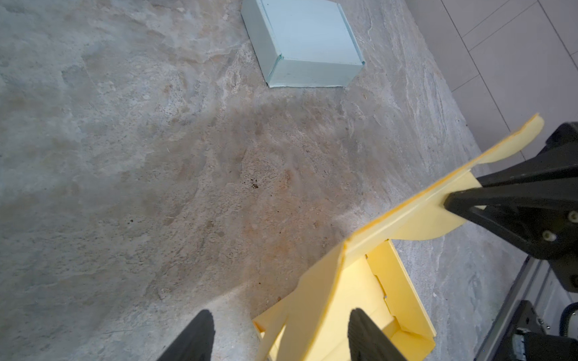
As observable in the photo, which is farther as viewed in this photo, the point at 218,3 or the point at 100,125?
the point at 218,3

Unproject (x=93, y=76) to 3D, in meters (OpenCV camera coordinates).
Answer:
(-0.175, -0.087, 0.198)

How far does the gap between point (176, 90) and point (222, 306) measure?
203 millimetres

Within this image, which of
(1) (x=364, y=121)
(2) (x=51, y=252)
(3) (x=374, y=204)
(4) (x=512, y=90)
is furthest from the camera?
(4) (x=512, y=90)

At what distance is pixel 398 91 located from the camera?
1.504 ft

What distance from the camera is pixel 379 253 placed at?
25.8 cm

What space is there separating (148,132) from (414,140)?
1.404 feet

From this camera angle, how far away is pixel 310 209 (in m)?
0.266

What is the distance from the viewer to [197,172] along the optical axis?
0.706ft

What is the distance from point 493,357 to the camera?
33.6 cm

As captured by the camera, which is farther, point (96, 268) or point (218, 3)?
point (218, 3)

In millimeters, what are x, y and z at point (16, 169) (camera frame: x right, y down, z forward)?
(-196, -8, 153)

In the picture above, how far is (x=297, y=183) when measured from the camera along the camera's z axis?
0.884 ft

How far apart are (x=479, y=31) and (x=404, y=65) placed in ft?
0.798

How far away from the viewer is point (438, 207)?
0.183 metres

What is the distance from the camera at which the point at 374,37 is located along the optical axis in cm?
48.0

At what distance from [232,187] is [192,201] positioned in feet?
0.133
